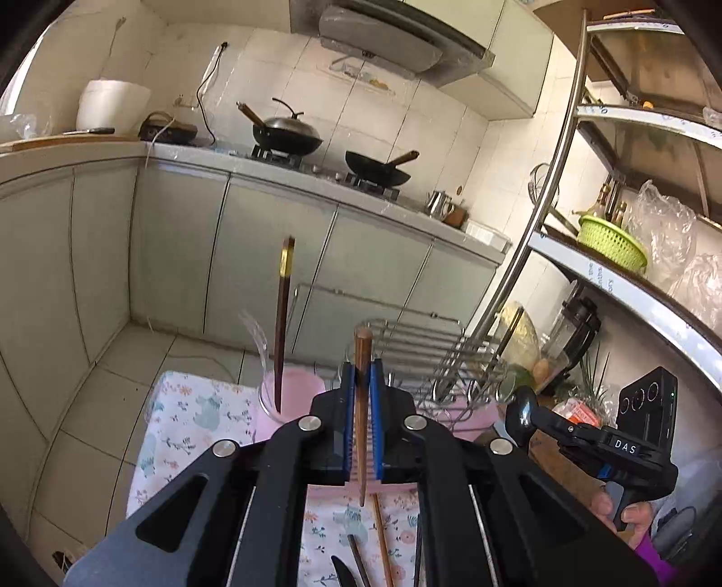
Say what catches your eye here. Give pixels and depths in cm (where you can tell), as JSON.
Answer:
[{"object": "pink cup", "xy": [293, 389], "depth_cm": 23.7}, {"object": "wooden chopstick", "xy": [363, 357]}]

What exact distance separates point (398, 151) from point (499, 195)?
0.60 metres

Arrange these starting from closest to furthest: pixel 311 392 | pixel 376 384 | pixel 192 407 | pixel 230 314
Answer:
pixel 376 384
pixel 311 392
pixel 192 407
pixel 230 314

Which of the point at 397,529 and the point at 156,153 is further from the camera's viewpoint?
the point at 156,153

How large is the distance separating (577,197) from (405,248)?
2.441 feet

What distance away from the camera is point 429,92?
122.6cm

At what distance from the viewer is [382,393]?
0.329 ft

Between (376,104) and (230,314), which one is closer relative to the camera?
(230,314)

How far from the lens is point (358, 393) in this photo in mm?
119

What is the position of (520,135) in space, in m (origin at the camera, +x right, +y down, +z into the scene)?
(0.835, -0.852, 1.103)

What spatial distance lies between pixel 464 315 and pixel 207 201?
3.901ft

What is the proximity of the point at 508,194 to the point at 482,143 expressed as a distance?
1.637 feet

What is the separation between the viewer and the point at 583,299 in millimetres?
630

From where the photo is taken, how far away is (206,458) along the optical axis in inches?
2.39

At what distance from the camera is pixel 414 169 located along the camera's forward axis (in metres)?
1.44

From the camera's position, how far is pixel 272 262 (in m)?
0.96

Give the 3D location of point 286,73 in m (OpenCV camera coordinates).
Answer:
(-0.387, -1.154, 1.049)

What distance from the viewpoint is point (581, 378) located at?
594mm
